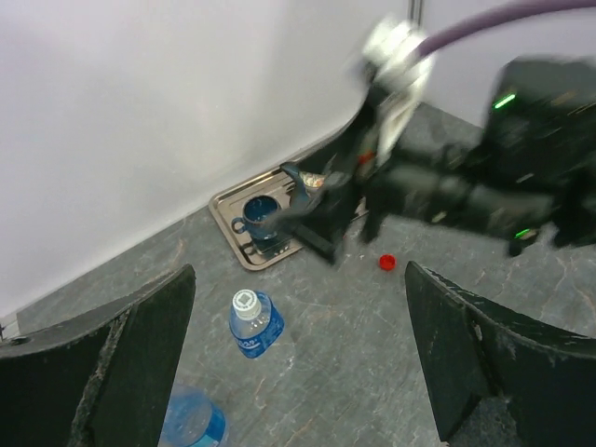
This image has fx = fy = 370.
Prompt: Assuming the axes x right, y down, z forward, what is the location of the bottle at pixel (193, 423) in millimeters relative to the camera?
Response: (-125, 225, 411)

